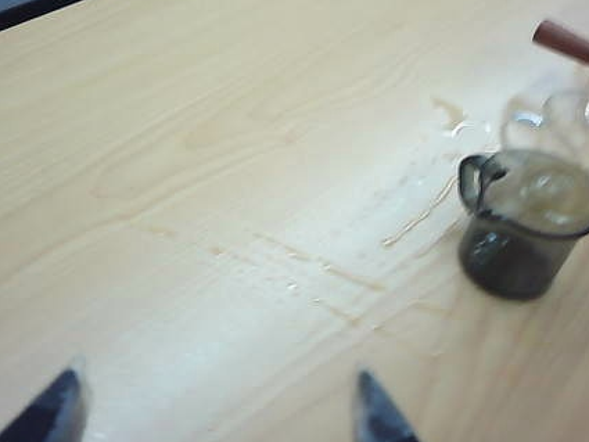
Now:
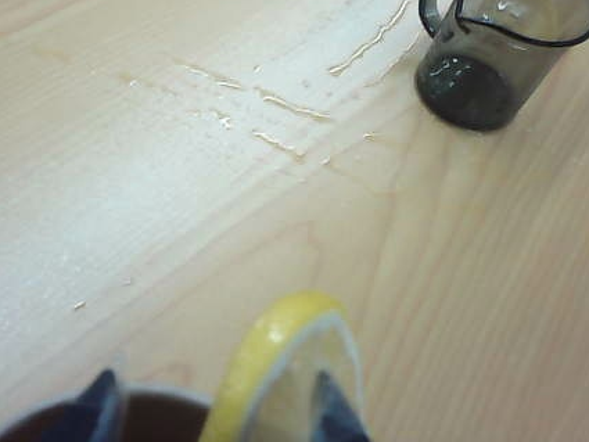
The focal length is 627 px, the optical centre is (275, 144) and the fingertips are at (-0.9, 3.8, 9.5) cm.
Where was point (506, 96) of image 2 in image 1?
[539, 269]
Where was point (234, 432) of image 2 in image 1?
out of view
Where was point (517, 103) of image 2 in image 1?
[549, 275]
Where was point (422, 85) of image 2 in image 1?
[463, 257]
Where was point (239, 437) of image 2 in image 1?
out of view
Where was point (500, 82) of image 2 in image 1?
[533, 257]
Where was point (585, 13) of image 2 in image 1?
out of view
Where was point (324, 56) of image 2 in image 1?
[379, 230]
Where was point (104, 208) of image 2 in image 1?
[196, 363]
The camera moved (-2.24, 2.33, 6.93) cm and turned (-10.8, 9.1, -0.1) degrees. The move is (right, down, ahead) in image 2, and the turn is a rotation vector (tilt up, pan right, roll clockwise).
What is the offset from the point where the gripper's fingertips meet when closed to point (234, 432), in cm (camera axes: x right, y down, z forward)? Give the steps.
In image 1: out of view, so can't triangulate
Depth ≈ 9.9 cm
Right of the camera = (x - centre x) * depth / focal length = (234 - 275) * 9.9 / 627 = -0.6 cm
Down from the camera = (y - centre y) * depth / focal length = (432 - 144) * 9.9 / 627 = 4.5 cm
Offset = (right, down, depth) - fingertips = (-0.6, 4.5, 9.9) - (-0.9, 3.8, 9.5) = (0.3, 0.7, 0.4) cm
Between the fingers? yes
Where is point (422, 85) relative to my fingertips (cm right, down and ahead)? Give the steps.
In image 1: (463, 257)
Lens distortion: small
With the camera's turn undone = (463, 257) rotated by (10.8, -9.1, 0.1) degrees = (356, 136)
Shift in x = 356 - 422 = -66 px
Pixels from centre = 356 - 275 = 81 px
Depth = (focal length * move right - pixels from centre * move ahead) / shift = (627 * (-2.24) - 81 * 6.93) / (-66) = (-1404.48 - 561.33) / (-66) = -1965.81 / (-66) = 29.8 cm
Right of the camera = (x - centre x) * depth / focal length = (422 - 275) * 29.8 / 627 = 7.0 cm
Down from the camera = (y - centre y) * depth / focal length = (85 - 144) * 29.8 / 627 = -2.8 cm
Offset = (right, down, depth) - fingertips = (7.0, -2.8, 29.8) - (-0.9, 3.8, 9.5) = (7.9, -6.6, 20.3) cm
Between the fingers? no
